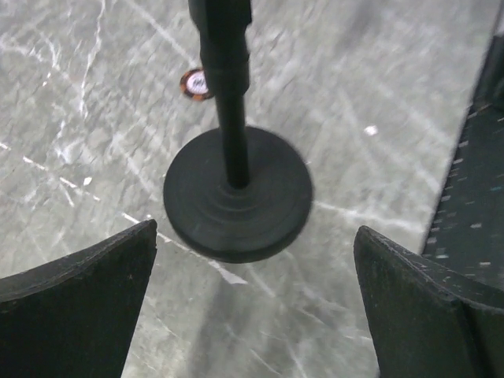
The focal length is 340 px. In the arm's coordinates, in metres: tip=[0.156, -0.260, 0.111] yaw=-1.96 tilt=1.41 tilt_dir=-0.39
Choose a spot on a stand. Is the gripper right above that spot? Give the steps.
Stand: at (238, 190)
Spot straight below the gripper: (254, 288)
Offset right in the picture ≈ -0.014 m
Offset up in the picture ≈ 0.069 m
Picture right, in the arm's axes = (cos(yaw), sin(yaw)) = (cos(-1.96), sin(-1.96)) = (-0.379, -0.925)
Picture up, in the arm's axes = (-sin(yaw), cos(yaw)) = (0.925, -0.379)
Move = offset right × picture right + offset up × picture up = -0.014 × (-0.379, -0.925) + 0.069 × (0.925, -0.379) = (0.069, -0.013) m
New position = tip + move = (0.156, -0.260) + (0.069, -0.013) = (0.225, -0.273) m
Length of the move = √(0.069² + (-0.013)²) = 0.070 m
Lined up (within 0.02 m)? 0.070 ≥ 0.02, so no
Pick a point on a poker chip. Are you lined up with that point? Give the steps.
Poker chip: at (194, 83)
Spot straight below the gripper: (254, 288)
Offset right in the picture ≈ -0.063 m
Offset up in the picture ≈ 0.188 m
Picture right, in the arm's axes = (cos(yaw), sin(yaw)) = (cos(-1.96), sin(-1.96)) = (-0.379, -0.925)
Picture up, in the arm's axes = (-sin(yaw), cos(yaw)) = (0.925, -0.379)
Move = offset right × picture right + offset up × picture up = -0.063 × (-0.379, -0.925) + 0.188 × (0.925, -0.379) = (0.198, -0.013) m
New position = tip + move = (0.156, -0.260) + (0.198, -0.013) = (0.354, -0.273) m
Length of the move = √(0.198² + (-0.013)²) = 0.198 m
Lined up (within 0.02 m)? 0.198 ≥ 0.02, so no
